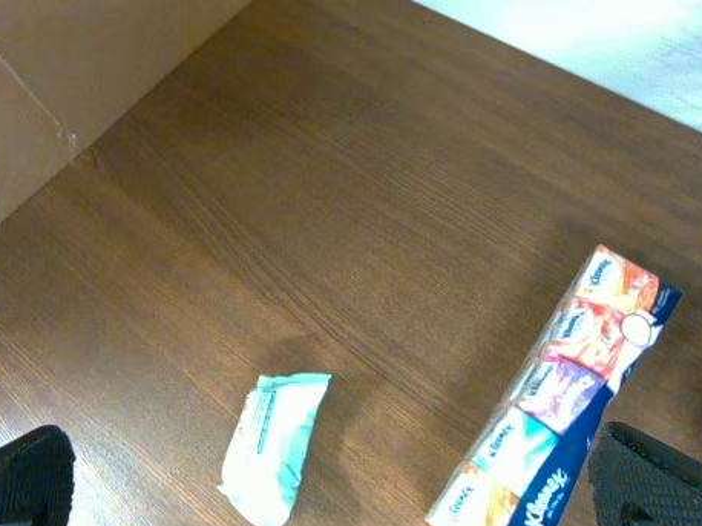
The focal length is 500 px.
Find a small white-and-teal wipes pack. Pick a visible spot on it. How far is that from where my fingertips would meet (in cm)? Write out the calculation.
Where the fingertips would meet: at (345, 453), depth ≈ 9.5 cm
Small white-and-teal wipes pack: at (268, 443), depth ≈ 38.8 cm
Ahead = object depth − fingertip depth = 38.8 − 9.5 = 29.3 cm
Right of the fingertips ≈ -6.3 cm
Down from the fingertips ≈ 9.6 cm
Distance = √(ahead² + right² + down²) = √(29.3² + (-6.3)² + 9.6²) = 31.5 cm
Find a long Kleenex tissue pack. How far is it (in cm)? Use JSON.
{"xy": [497, 511], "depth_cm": 34.6}
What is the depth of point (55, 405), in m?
0.460
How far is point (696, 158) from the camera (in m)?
0.516
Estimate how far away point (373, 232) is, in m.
0.508
